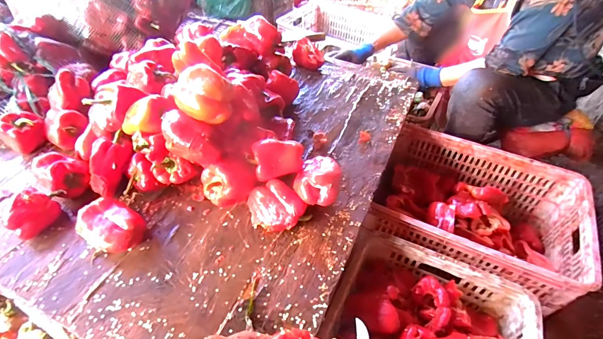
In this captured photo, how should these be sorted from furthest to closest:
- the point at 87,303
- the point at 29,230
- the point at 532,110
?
1. the point at 532,110
2. the point at 29,230
3. the point at 87,303

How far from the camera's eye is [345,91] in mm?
999

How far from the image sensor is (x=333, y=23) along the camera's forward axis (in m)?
1.735

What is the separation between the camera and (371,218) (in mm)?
838

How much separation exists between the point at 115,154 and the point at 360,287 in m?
0.579

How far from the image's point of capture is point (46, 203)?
634 millimetres

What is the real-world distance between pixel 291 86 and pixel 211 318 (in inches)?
24.71

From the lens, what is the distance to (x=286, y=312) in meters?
0.556

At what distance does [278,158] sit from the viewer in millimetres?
654

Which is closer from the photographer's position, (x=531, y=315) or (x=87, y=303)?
(x=87, y=303)

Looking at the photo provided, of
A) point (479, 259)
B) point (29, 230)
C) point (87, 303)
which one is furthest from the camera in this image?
point (479, 259)

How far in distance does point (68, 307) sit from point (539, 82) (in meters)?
1.255

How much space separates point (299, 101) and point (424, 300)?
0.601m

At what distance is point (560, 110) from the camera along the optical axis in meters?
1.049

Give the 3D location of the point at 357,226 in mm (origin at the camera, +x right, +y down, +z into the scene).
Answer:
(114, 116, 676)

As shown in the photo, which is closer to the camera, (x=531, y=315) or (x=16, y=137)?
(x=531, y=315)

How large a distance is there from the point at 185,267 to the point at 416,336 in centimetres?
45.1

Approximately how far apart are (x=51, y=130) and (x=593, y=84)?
1.543 m

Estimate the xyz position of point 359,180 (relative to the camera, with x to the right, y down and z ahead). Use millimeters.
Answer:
(132, 24, 752)

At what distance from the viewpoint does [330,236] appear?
65.6 centimetres

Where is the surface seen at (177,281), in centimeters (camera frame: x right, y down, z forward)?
(-21.8, 19.8, 58.7)

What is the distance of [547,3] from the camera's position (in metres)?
0.843

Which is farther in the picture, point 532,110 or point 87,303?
point 532,110
